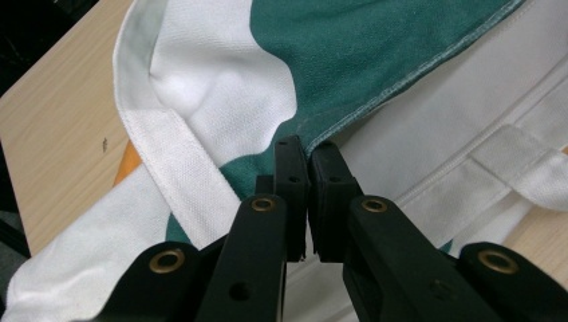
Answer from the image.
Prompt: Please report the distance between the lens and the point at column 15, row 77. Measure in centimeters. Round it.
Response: The depth is 110 cm.

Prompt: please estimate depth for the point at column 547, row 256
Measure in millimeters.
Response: Close to 142 mm.

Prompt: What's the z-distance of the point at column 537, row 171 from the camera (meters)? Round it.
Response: 0.13 m.

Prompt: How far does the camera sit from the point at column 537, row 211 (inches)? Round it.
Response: Around 6 in.

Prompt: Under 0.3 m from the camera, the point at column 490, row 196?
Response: yes

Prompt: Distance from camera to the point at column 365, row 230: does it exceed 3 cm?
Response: yes

